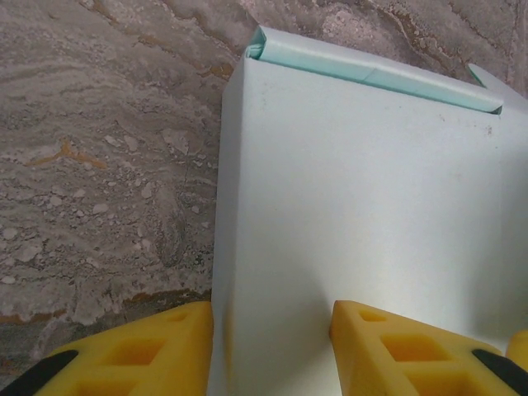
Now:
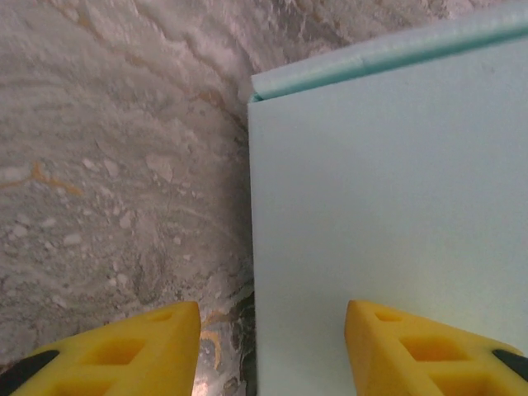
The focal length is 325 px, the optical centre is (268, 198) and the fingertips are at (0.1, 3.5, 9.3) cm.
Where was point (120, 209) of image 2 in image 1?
[141, 181]
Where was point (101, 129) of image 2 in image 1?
[119, 108]
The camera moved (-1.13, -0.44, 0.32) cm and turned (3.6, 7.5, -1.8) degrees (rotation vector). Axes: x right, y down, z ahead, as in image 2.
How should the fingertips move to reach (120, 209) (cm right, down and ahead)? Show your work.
Same point in image 1: (141, 181)
Lens distortion: small
Without the rotation = (141, 181) rotated by (-3.6, -7.5, 1.8) degrees = (90, 196)
Parallax in x = 90 - 120 = -30 px
Pixels from centre = 90 - 268 = -178 px
Depth = (focal length * move right - pixels from centre * move ahead) / parallax = (325 * (-1.13) - (-178) * 0.32) / (-30) = (-367.25 - (-56.96)) / (-30) = -310.29 / (-30) = 10.3 cm
Right of the camera = (x - centre x) * depth / focal length = (120 - 268) * 10.3 / 325 = -4.7 cm
Down from the camera = (y - centre y) * depth / focal length = (209 - 198) * 10.3 / 325 = 0.3 cm
From the fingertips = (right, down, depth) - fingertips = (-4.7, 0.3, 10.3) - (0.1, 3.5, 9.3) = (-4.8, -3.2, 1.0) cm
Between the fingers? no
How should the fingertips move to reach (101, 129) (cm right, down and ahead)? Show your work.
Same point in image 1: (119, 108)
Lens distortion: small
Without the rotation = (119, 108) rotated by (-3.6, -7.5, 1.8) degrees = (70, 118)
Parallax in x = 70 - 101 = -31 px
Pixels from centre = 70 - 268 = -198 px
Depth = (focal length * move right - pixels from centre * move ahead) / parallax = (325 * (-1.13) - (-198) * 0.32) / (-31) = (-367.25 - (-63.36)) / (-31) = -303.89 / (-31) = 9.8 cm
Right of the camera = (x - centre x) * depth / focal length = (101 - 268) * 9.8 / 325 = -5.0 cm
Down from the camera = (y - centre y) * depth / focal length = (129 - 198) * 9.8 / 325 = -2.1 cm
From the fingertips = (right, down, depth) - fingertips = (-5.0, -2.1, 9.8) - (0.1, 3.5, 9.3) = (-5.1, -5.6, 0.5) cm
Between the fingers? no
